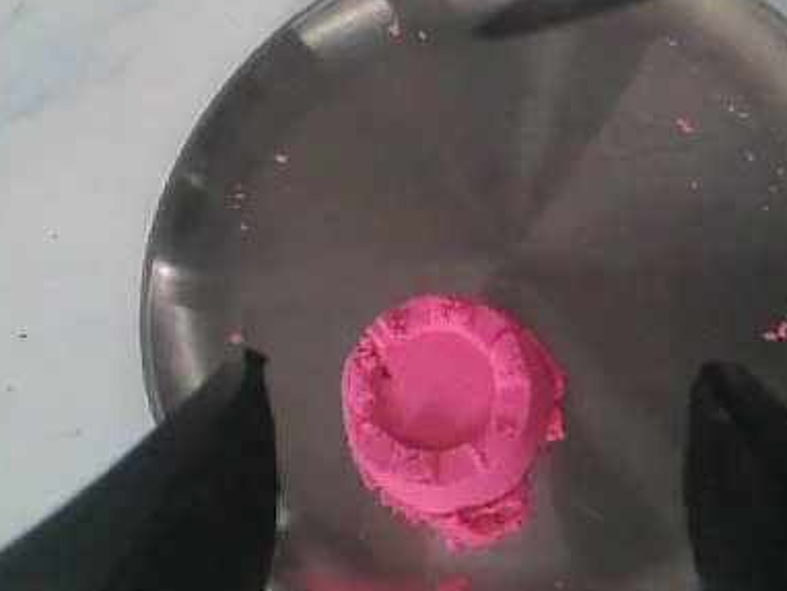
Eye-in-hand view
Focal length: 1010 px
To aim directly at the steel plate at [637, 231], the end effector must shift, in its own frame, down.
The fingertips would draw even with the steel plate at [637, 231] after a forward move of 23 cm.
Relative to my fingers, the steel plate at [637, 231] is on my right.
